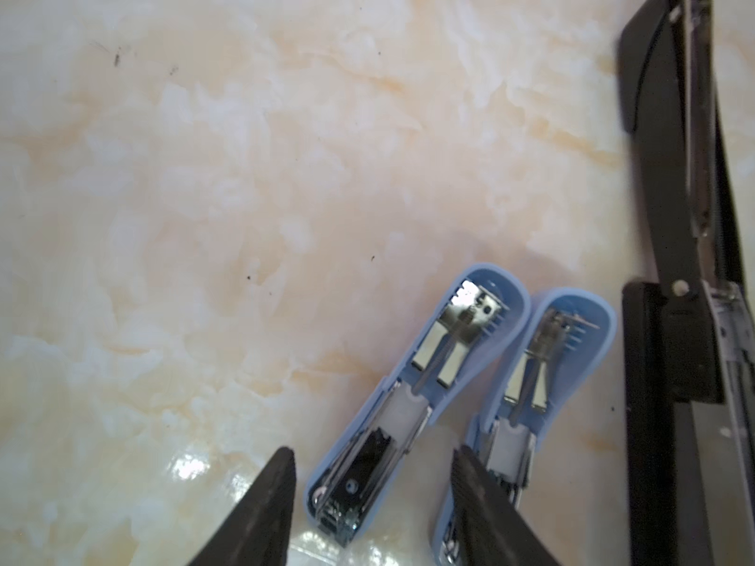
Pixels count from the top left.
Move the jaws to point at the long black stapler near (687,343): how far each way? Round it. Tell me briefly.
Slide 13 cm to the right and 1 cm up.
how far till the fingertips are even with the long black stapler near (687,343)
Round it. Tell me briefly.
Roughly 4 cm.
